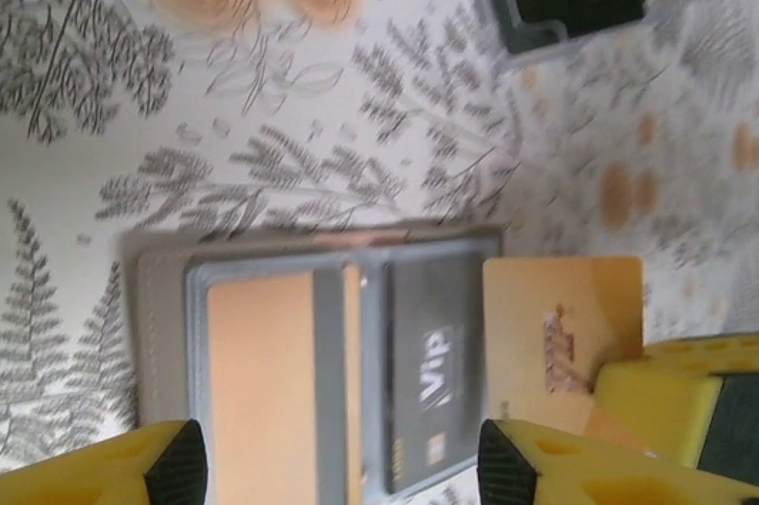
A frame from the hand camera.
Would shifting the black VIP card at (433, 294) to the right be the way to align it with the stationary gripper?
Answer: no
Someone wants to drag the beige card at (562, 315) to the black VIP card at (433, 294). Do they drag it right or left in the picture?
Answer: left
